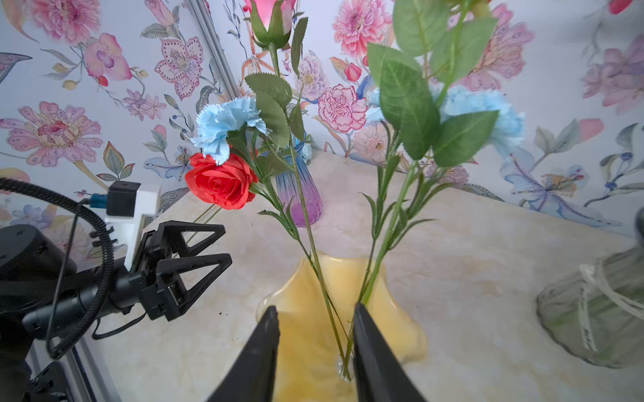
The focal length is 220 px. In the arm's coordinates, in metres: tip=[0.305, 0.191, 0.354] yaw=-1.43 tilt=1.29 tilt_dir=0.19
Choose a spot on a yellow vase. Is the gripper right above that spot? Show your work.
Yellow vase: at (296, 297)
Spot straight below the gripper: below the image
Gap right in the image ≈ -0.047 m
Gap up in the image ≈ 0.070 m
Image right, in the arm's axes = (cos(yaw), sin(yaw)) = (cos(-1.43), sin(-1.43)) = (0.140, -0.990)
Image up, in the arm's axes = (-sin(yaw), cos(yaw)) = (0.990, 0.140)
Move = gap right × image right + gap up × image up = -0.047 × (0.140, -0.990) + 0.070 × (0.990, 0.140) = (0.063, 0.056) m
Goal = tip + move = (0.305, 0.191) + (0.063, 0.056) = (0.368, 0.247) m
Length of the move = √(0.063² + 0.056²) = 0.084 m
Lined up (within 0.02 m)? 0.084 ≥ 0.02, so no
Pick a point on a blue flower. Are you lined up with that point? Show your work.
Blue flower: at (222, 118)
Spot straight below the gripper: below the image
Gap right in the image ≈ -0.077 m
Gap up in the image ≈ 0.144 m
Image right, in the arm's axes = (cos(yaw), sin(yaw)) = (cos(-1.43), sin(-1.43)) = (0.140, -0.990)
Image up, in the arm's axes = (-sin(yaw), cos(yaw)) = (0.990, 0.140)
Move = gap right × image right + gap up × image up = -0.077 × (0.140, -0.990) + 0.144 × (0.990, 0.140) = (0.132, 0.096) m
Goal = tip + move = (0.305, 0.191) + (0.132, 0.096) = (0.437, 0.287) m
Length of the move = √(0.132² + 0.096²) = 0.163 m
Lined up (within 0.02 m)? 0.163 ≥ 0.02, so no
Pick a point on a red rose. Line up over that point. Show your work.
Red rose: at (220, 183)
Spot straight below the gripper: below the image
Gap right in the image ≈ -0.110 m
Gap up in the image ≈ 0.145 m
Image right, in the arm's axes = (cos(yaw), sin(yaw)) = (cos(-1.43), sin(-1.43)) = (0.140, -0.990)
Image up, in the arm's axes = (-sin(yaw), cos(yaw)) = (0.990, 0.140)
Move = gap right × image right + gap up × image up = -0.110 × (0.140, -0.990) + 0.145 × (0.990, 0.140) = (0.128, 0.129) m
Goal = tip + move = (0.305, 0.191) + (0.128, 0.129) = (0.433, 0.320) m
Length of the move = √(0.128² + 0.129²) = 0.182 m
Lined up before moving (within 0.02 m)? 0.182 ≥ 0.02, so no
